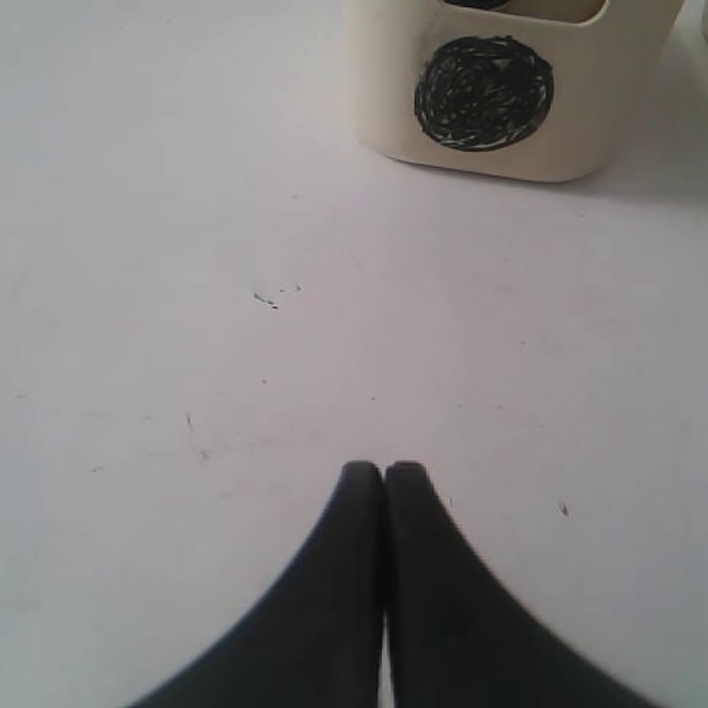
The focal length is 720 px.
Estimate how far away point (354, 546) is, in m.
0.09
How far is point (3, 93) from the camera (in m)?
0.34
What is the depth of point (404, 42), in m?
0.26
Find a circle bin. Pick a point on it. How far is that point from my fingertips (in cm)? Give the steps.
Where the fingertips would meet: at (382, 514), depth ≈ 12.0 cm
Circle bin: at (494, 87), depth ≈ 26.8 cm
Forward = object depth - fingertip depth = 26.8 - 12.0 = 14.8 cm
Right of the fingertips ≈ 4.4 cm
Down from the fingertips ≈ -11.8 cm
Distance = √(forward² + right² + down²) = √(14.8² + 4.4² + (-11.8)²) = 19.4 cm
